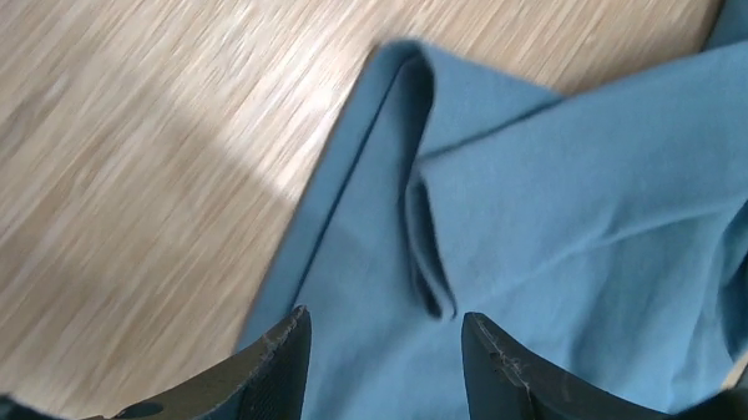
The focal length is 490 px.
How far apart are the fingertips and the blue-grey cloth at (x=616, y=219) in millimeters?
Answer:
~145 mm
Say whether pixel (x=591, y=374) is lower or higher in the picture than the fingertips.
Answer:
lower
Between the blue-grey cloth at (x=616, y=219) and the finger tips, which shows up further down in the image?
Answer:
the finger tips
